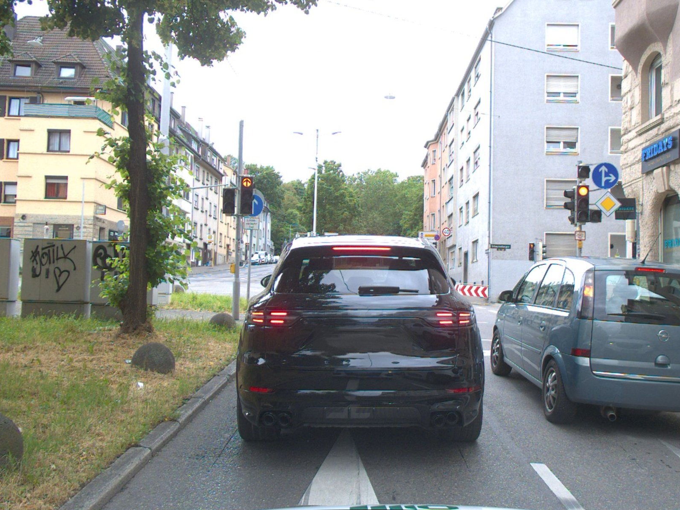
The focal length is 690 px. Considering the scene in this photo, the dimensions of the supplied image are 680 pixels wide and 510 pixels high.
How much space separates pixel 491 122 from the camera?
3687 centimetres

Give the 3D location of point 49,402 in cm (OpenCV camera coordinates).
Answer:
(-251, 121, 605)

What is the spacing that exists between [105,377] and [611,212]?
11.9 meters

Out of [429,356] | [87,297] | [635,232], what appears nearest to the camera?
[429,356]

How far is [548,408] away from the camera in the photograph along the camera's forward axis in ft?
22.6

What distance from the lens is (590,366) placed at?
611 cm

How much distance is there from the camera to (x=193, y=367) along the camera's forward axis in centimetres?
839

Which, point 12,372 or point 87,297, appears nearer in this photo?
point 12,372

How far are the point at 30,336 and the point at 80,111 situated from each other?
1634 inches

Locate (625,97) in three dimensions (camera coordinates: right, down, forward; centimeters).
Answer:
(754, -396, 1780)

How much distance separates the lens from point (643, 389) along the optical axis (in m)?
6.02

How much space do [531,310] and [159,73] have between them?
607 cm

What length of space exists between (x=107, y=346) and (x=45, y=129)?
42568 mm

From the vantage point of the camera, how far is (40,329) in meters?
10.2

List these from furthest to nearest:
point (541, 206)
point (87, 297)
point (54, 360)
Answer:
point (541, 206)
point (87, 297)
point (54, 360)

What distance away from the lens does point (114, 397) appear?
251 inches

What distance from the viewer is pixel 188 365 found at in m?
8.51

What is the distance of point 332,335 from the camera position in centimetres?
480

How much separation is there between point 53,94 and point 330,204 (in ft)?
78.8

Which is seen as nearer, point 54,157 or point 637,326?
point 637,326

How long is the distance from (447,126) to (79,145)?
89.1ft

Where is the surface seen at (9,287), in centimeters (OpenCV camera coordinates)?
(-586, 54, 1243)
